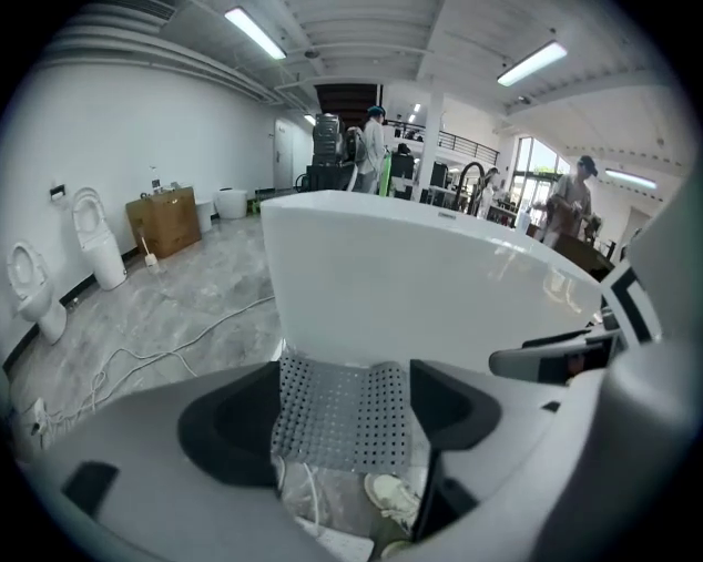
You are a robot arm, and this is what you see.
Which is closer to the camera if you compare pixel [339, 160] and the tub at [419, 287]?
tub at [419, 287]

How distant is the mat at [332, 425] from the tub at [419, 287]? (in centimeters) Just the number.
48.7

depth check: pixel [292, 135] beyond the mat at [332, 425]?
Yes

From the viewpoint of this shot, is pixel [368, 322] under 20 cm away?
No

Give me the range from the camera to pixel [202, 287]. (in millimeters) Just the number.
880

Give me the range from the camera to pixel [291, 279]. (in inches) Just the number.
18.3

